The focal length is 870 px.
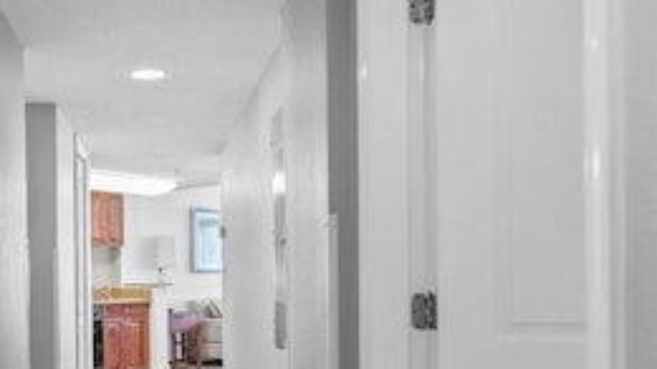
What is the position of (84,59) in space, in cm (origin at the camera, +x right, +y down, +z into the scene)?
(-106, -55, 377)

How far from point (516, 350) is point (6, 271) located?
1.84m

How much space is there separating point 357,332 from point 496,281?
1.36 feet

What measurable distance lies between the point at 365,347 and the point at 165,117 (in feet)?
11.2

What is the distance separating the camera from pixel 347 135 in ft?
7.77

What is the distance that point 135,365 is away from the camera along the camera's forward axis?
28.9ft

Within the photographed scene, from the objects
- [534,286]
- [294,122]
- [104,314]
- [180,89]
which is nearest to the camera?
[534,286]

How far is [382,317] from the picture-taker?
212cm

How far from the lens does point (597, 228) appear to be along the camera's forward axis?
112 centimetres

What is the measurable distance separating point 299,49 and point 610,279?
1.93m

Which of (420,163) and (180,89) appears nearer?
(420,163)

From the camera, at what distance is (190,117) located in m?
5.30

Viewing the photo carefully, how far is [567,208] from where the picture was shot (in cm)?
206

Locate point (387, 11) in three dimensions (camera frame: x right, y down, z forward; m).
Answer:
(0.13, -0.40, 2.20)

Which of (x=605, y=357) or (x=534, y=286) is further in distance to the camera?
(x=534, y=286)

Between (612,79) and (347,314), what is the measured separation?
1.31m

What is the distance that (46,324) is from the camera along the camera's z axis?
446 cm

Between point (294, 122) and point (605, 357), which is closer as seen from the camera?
point (605, 357)

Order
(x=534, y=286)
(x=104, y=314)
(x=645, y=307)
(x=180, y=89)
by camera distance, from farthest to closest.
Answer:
1. (x=104, y=314)
2. (x=180, y=89)
3. (x=534, y=286)
4. (x=645, y=307)

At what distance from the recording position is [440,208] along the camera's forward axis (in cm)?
206

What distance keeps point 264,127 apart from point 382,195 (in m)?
2.21

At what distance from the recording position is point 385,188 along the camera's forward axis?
2.15 metres

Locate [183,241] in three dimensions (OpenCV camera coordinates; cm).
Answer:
(-175, 68, 1041)
